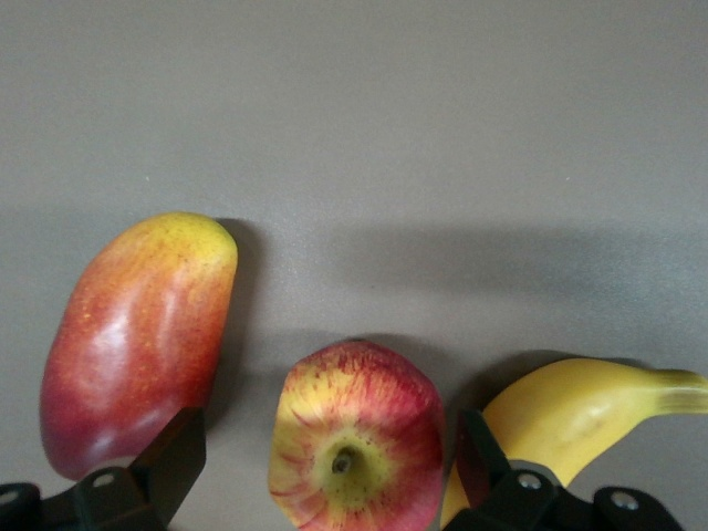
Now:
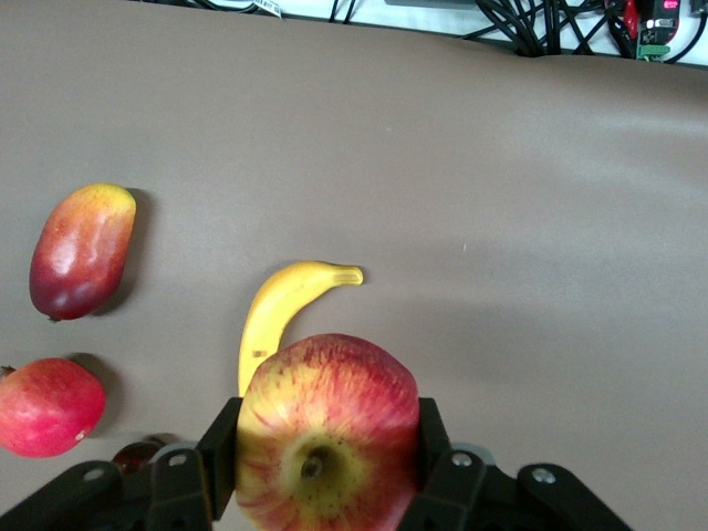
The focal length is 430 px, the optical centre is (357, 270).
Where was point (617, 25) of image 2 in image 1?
out of view
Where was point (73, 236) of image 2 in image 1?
[119, 329]
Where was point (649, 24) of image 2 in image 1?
out of view
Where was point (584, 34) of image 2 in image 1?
out of view
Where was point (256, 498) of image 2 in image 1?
moved
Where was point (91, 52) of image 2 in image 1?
out of view
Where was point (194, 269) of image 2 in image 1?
hidden
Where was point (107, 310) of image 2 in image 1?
hidden
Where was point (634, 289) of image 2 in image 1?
out of view
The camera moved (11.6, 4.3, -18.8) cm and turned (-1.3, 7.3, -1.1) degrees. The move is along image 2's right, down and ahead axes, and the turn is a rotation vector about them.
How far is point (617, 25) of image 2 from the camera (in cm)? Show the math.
In image 1: out of view, so can't triangulate
Estimated depth ≈ 39.3 cm
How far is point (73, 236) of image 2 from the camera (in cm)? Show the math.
In image 1: (119, 329)
Lens distortion: small
Corrected for the turn = (119, 329) rotated by (1.3, -7.3, 1.1) degrees = (41, 318)
Shift in y = 318 − 236 = 82 px
Pixels from centre = 318 − 270 = 48 px
Depth = (focal length × move down − pixels from centre × move ahead) ÷ shift = (430 × 4.3 − 48 × (-18.8)) ÷ 82 = (1849 − (-902.4)) ÷ 82 = 2751.4 ÷ 82 = 33.6 cm
